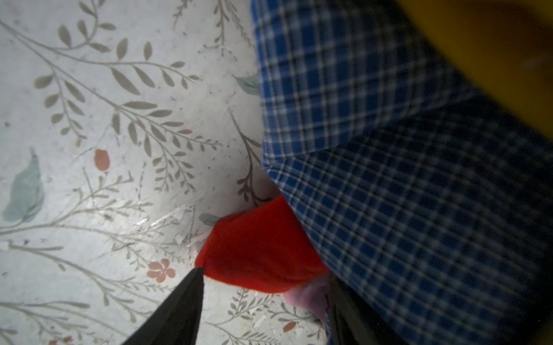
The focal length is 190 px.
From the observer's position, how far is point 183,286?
7.7cm

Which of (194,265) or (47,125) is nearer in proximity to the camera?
(47,125)

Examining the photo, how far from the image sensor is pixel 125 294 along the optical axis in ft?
0.34

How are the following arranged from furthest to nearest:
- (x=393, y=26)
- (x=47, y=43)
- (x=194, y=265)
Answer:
1. (x=194, y=265)
2. (x=47, y=43)
3. (x=393, y=26)

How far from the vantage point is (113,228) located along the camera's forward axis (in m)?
0.10

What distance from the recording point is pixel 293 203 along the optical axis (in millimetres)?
81

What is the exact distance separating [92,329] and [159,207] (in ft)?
0.24

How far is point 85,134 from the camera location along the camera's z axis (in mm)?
86

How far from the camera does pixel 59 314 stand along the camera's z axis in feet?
0.32

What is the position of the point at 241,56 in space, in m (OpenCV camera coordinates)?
(-0.013, -0.053, 0.097)

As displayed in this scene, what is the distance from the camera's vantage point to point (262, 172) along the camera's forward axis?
11.3 centimetres

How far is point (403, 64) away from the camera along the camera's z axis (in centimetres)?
4.8

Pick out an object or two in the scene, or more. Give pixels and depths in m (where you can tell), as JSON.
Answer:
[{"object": "cloth", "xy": [257, 248], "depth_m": 0.092}, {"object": "blue checked shirt", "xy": [389, 179]}]

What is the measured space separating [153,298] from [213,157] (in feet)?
0.27

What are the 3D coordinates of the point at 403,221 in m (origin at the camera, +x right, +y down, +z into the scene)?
(0.044, 0.016, 0.062)

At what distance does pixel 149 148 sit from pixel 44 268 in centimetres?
7.3

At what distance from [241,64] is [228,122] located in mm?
28
